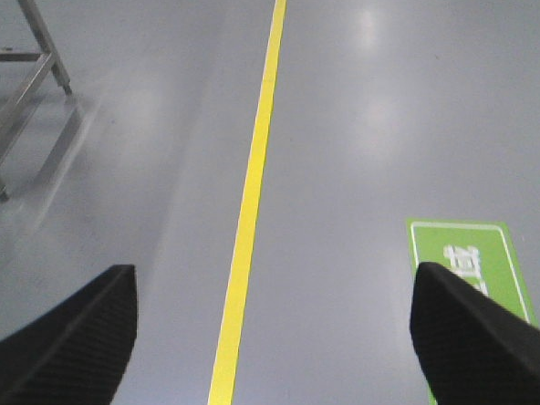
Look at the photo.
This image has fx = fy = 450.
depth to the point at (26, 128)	172 centimeters
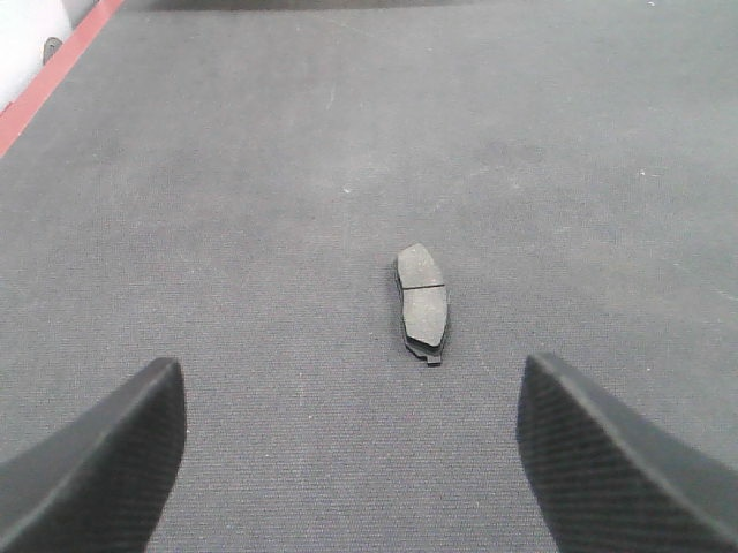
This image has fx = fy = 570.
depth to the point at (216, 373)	41 centimeters
